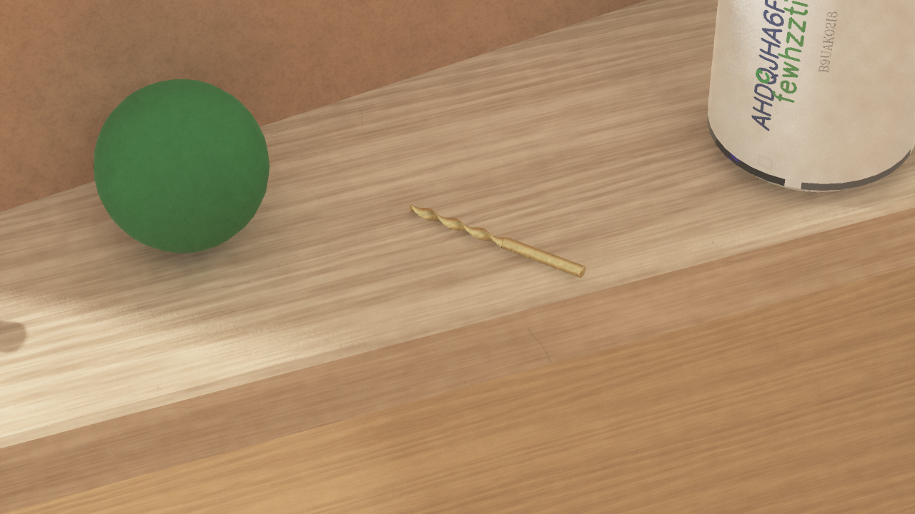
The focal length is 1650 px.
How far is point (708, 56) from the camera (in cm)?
55.4
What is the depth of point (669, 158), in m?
0.52
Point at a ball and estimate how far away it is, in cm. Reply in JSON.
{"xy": [181, 165], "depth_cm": 45.7}
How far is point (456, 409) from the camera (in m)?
1.62
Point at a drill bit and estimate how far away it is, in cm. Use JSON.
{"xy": [505, 243], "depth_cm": 48.6}
